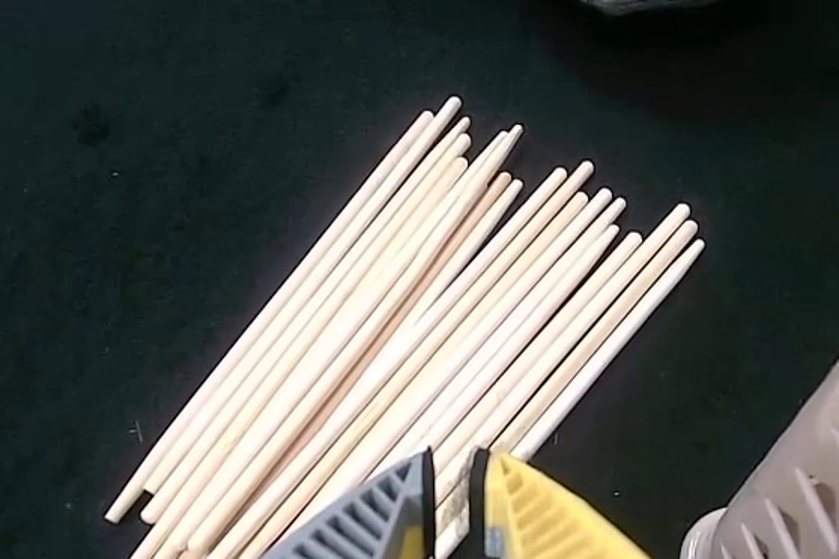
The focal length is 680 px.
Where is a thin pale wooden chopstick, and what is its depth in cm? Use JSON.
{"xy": [136, 487], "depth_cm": 20.6}
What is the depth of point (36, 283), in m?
0.25
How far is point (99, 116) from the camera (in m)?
0.30
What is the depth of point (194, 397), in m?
0.22
